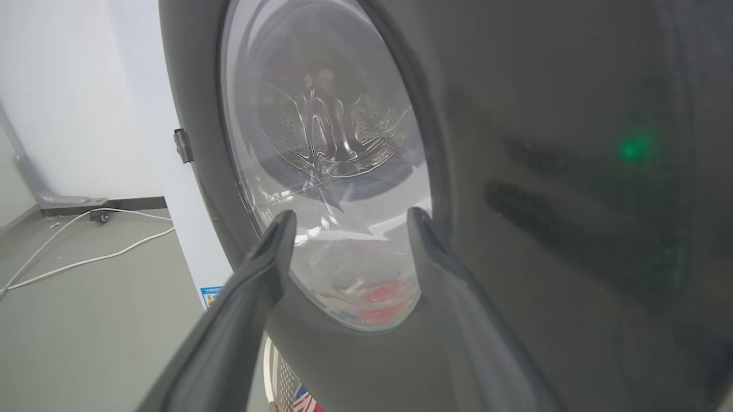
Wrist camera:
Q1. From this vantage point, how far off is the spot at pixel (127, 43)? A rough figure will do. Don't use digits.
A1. thirty-four centimetres

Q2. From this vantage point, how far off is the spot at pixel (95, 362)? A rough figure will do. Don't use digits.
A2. fifty-six centimetres

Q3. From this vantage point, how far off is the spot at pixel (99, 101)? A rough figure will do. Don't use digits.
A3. eighty-four centimetres

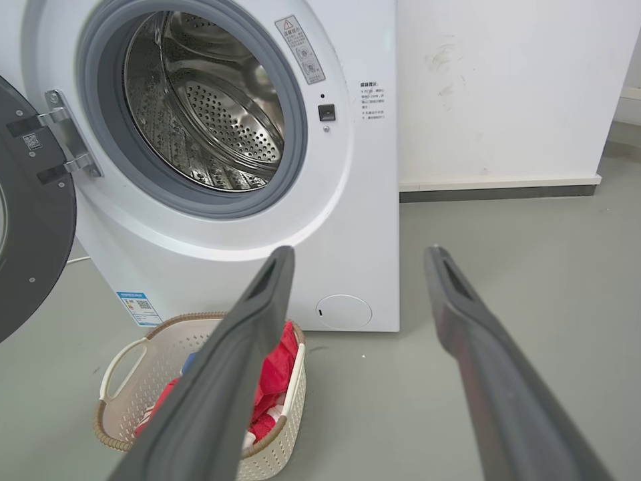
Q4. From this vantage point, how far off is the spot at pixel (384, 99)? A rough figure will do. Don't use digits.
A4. forty-one centimetres

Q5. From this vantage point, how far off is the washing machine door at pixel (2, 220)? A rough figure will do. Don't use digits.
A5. forty-eight centimetres

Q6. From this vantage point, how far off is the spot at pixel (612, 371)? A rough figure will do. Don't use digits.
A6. fifty-six centimetres

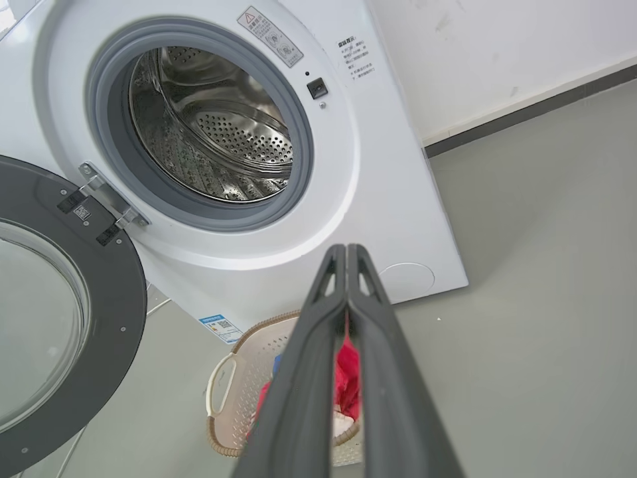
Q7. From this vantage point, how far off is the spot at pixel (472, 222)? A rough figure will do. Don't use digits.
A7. seventy-nine centimetres

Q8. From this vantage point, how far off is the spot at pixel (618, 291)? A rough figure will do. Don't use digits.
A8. fifty-one centimetres

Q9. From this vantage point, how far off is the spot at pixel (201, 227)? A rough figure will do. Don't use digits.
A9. sixty-three centimetres

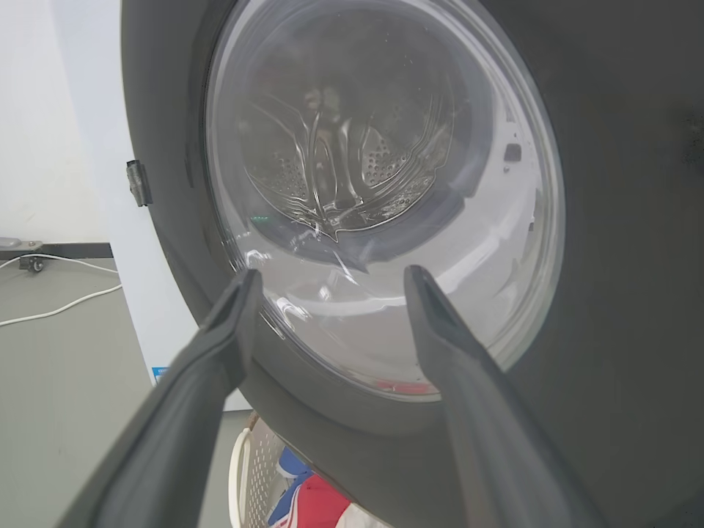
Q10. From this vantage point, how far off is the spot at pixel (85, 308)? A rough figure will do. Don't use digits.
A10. eighty-seven centimetres

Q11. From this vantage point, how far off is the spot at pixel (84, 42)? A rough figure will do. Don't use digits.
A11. thirty-two centimetres

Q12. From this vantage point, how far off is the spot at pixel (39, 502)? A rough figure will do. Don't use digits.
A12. fifty centimetres

